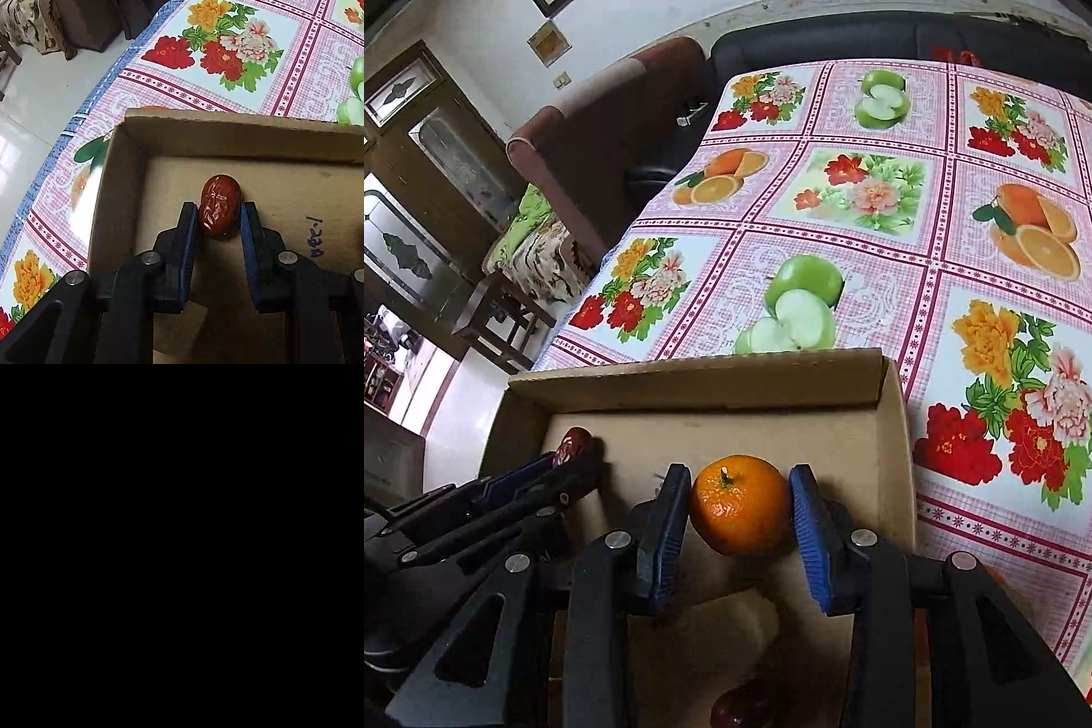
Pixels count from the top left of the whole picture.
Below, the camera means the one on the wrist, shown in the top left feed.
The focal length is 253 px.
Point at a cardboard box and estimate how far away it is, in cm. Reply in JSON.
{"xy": [272, 132], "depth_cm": 11.5}
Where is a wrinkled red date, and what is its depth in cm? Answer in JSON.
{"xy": [219, 211], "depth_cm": 11.4}
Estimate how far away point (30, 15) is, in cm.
97.5
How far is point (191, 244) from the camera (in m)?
0.09
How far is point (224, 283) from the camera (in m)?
0.11
